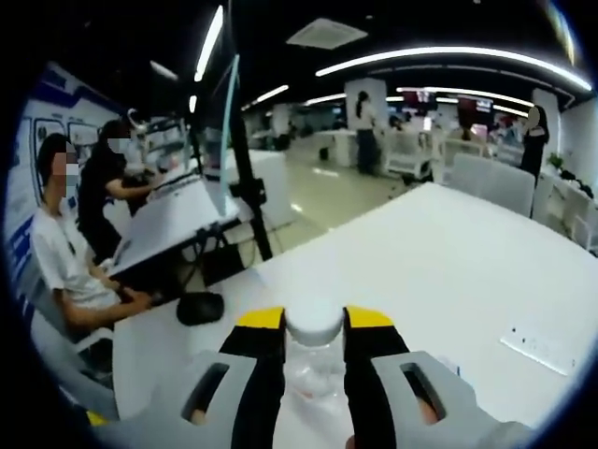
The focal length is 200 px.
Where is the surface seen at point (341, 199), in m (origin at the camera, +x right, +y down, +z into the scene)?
(0.402, -0.248, 2.559)

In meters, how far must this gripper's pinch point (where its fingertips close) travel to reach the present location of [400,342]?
0.07

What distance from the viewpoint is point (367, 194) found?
267.1 centimetres

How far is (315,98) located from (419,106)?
8.823 ft

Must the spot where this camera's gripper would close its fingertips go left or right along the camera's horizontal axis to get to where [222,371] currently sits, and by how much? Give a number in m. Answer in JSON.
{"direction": "left", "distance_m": 0.042}

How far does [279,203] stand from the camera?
189.6 centimetres

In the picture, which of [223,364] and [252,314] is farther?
[252,314]

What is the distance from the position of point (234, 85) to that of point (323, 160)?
14.787ft

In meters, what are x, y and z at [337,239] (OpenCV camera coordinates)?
(0.064, 0.050, 0.464)

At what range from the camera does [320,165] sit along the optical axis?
14.292ft

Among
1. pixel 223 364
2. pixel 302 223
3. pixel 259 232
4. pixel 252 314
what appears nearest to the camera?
pixel 223 364

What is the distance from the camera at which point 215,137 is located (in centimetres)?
28.6

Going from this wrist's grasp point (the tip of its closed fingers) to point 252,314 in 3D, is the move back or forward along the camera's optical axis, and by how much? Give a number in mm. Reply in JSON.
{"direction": "back", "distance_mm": 38}

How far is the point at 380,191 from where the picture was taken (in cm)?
272.5

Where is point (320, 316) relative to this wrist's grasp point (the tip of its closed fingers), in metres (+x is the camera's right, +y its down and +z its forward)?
(-0.006, -0.004, -0.033)

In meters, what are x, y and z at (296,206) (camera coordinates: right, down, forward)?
(-0.178, -0.157, 2.494)

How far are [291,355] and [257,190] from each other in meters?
0.35

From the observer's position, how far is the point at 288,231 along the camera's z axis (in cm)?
197.7

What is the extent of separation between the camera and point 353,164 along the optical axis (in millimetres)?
3703

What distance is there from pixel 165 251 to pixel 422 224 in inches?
22.86

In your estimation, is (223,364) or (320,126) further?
(320,126)

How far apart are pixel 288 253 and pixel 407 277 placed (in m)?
0.26

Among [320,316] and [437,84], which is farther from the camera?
[437,84]

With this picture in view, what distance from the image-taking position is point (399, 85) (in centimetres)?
341.7

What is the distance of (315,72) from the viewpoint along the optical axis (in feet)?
12.55

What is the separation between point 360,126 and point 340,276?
3.23 metres

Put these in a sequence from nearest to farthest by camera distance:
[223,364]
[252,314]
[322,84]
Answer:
1. [223,364]
2. [252,314]
3. [322,84]
